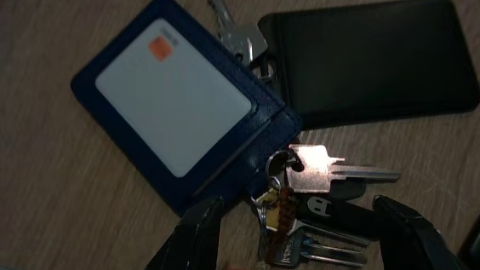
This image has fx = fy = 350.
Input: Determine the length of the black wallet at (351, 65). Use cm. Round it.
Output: 10 centimeters
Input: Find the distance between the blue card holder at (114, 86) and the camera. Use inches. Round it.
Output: 7 inches
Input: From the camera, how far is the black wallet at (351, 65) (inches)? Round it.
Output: 7 inches
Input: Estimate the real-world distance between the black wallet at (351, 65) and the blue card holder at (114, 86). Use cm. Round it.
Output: 12 centimeters
